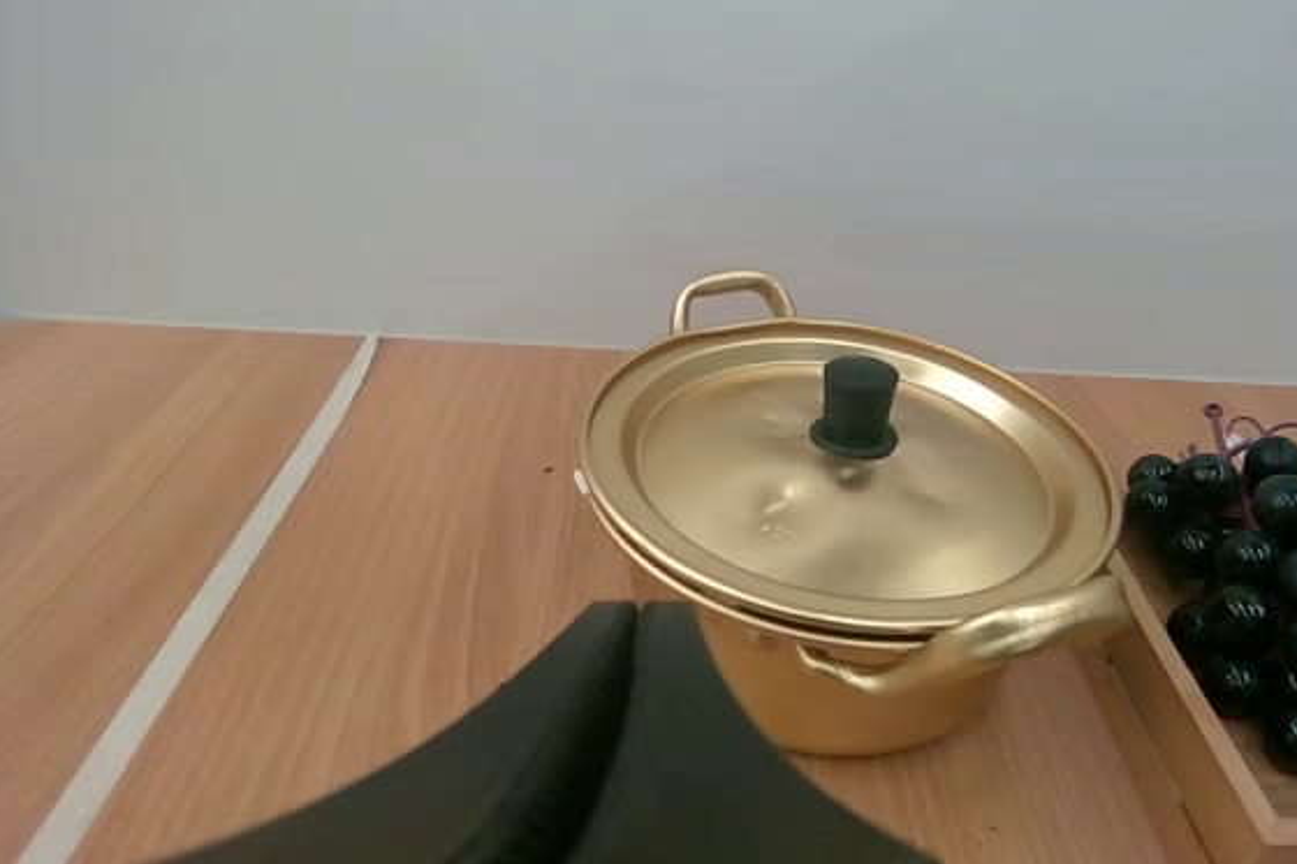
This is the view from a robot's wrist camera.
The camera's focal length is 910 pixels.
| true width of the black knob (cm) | 2 |
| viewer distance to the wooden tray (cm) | 24 |
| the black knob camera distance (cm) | 28 |
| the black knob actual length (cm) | 3 |
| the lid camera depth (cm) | 27 |
